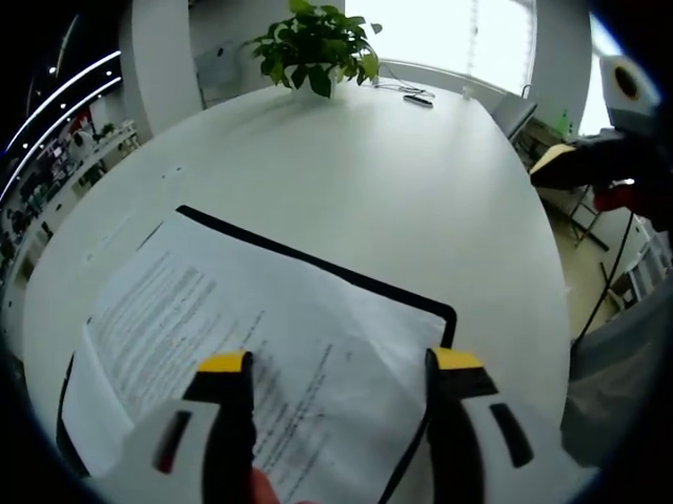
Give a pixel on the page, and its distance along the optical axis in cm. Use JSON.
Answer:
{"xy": [211, 305], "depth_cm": 13.9}

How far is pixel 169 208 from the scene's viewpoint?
230mm

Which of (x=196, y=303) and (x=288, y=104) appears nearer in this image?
(x=196, y=303)

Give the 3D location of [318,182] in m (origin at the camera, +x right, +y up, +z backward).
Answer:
(-0.025, 0.081, -0.248)

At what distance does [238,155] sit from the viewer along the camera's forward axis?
1.015 ft

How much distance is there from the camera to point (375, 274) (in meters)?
0.166

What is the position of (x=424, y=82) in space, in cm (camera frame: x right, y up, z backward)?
(77.8, 155.5, -147.4)

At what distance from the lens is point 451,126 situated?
43.7 centimetres

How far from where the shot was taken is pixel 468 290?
0.511 ft

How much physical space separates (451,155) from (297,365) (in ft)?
1.213

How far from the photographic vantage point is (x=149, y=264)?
0.163m

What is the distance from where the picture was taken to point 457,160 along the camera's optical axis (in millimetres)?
304

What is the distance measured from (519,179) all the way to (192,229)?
50.8 cm

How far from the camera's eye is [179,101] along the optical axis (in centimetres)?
156.7

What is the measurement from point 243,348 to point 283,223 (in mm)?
121

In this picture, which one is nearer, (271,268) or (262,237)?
(271,268)

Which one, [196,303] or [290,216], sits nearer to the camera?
[196,303]

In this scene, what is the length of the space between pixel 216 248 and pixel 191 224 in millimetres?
61
